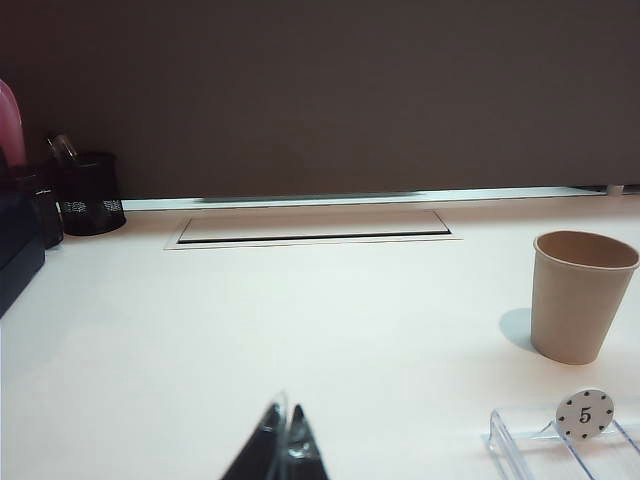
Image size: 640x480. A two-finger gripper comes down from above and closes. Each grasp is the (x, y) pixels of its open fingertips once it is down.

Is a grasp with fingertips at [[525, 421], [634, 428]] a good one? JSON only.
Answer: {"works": true}

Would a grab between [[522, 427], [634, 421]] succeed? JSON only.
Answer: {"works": true}

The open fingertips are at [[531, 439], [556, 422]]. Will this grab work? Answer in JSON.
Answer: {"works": false, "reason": "misses"}

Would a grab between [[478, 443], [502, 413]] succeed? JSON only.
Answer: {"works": true}

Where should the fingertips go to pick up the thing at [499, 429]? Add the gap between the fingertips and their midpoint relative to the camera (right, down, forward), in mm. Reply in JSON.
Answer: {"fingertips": [[484, 441], [512, 424]], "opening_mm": 27, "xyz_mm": [112, 126, 300]}

